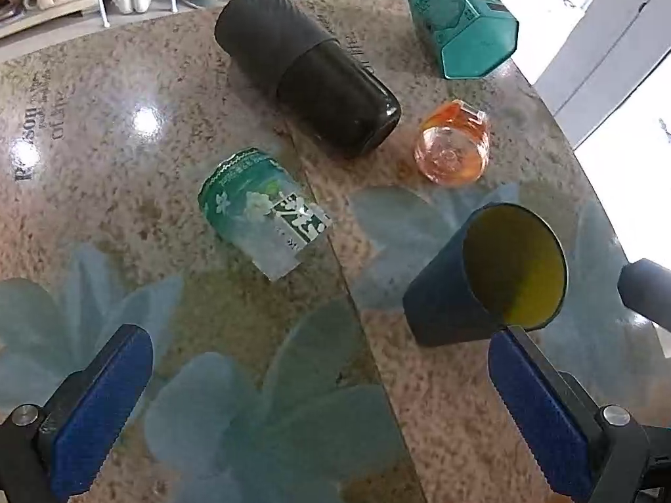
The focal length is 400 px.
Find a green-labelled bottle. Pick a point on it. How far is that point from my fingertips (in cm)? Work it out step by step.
Where the fingertips would meet: pixel (325, 318), depth ~ 13.1 cm
Green-labelled bottle: pixel (263, 207), depth ~ 24.9 cm
Ahead = object depth - fingertip depth = 24.9 - 13.1 = 11.8 cm
Right of the fingertips ~ -3.9 cm
Down from the fingertips ~ -3.8 cm
Distance = sqrt(ahead**2 + right**2 + down**2) = sqrt(11.8**2 + (-3.9)**2 + (-3.8)**2) = 13.0 cm
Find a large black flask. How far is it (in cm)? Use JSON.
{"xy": [309, 73], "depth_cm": 30.4}
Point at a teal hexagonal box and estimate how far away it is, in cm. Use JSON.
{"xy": [463, 23], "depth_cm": 35.1}
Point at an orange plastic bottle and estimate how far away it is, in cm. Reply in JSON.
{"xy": [452, 144], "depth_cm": 31.5}
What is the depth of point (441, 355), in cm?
29.0
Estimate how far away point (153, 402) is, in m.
0.240
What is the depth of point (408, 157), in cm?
36.5
